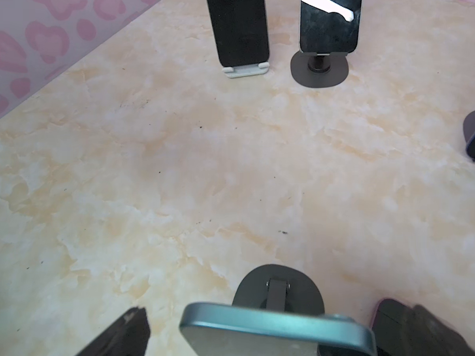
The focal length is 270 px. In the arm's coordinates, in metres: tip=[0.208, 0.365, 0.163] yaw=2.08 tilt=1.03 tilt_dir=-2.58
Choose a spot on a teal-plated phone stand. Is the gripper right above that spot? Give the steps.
Teal-plated phone stand: pixel (278, 346)
Spot straight below the gripper: (270, 322)
Offset right in the picture ≈ 0.002 m
Offset up in the picture ≈ -0.006 m
Picture right, in the arm's axes = (cos(yaw), sin(yaw)) = (cos(2.08), sin(2.08)) = (-0.487, 0.873)
Picture up, in the arm's axes = (-sin(yaw), cos(yaw)) = (-0.873, -0.487)
Move = offset right * picture right + offset up * picture up = 0.002 * (-0.487, 0.873) + (-0.006) * (-0.873, -0.487) = (0.004, 0.005) m
New position = tip + move = (0.208, 0.365) + (0.004, 0.005) = (0.212, 0.370) m
Length of the move = sqrt(0.004^2 + 0.005^2) = 0.006 m
Lined up (within 0.02 m)? 0.006 < 0.02, so yes
